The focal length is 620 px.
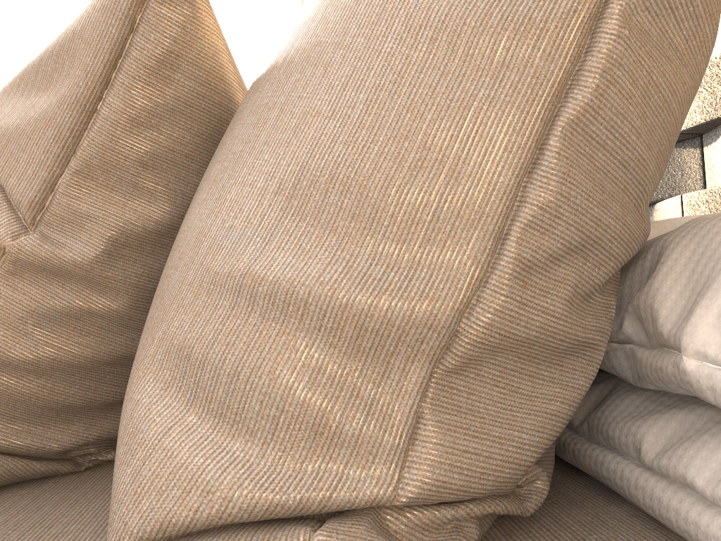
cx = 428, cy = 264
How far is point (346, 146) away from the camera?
31 centimetres

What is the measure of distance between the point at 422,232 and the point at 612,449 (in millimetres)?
210

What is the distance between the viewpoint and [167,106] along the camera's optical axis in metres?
0.45

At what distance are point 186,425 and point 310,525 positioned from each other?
0.08m

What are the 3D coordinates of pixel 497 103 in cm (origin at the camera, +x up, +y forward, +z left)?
(8, 30, -3)

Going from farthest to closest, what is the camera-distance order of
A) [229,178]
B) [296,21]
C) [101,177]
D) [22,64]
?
[22,64] → [101,177] → [296,21] → [229,178]

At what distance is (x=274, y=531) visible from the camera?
0.27 meters

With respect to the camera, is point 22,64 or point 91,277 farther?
point 22,64

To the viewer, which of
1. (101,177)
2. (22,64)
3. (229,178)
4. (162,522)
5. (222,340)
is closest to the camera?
(162,522)

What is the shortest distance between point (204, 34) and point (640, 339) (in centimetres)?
37

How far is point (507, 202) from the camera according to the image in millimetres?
301

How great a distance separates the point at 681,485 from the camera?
33 cm

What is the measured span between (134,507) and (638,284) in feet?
1.02

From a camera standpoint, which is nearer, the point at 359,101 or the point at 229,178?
the point at 359,101

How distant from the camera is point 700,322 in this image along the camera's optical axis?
311mm

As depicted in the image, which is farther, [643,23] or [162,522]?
[643,23]

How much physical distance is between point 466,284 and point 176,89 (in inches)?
11.4

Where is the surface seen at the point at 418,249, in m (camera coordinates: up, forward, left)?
(0.01, 0.30, 0.00)

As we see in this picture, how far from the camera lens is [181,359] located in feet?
1.02

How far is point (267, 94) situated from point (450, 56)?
0.39ft

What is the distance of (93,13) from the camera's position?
0.43 m

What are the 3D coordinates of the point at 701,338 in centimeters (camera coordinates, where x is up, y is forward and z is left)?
(-4, 31, -13)

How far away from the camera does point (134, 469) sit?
289 mm
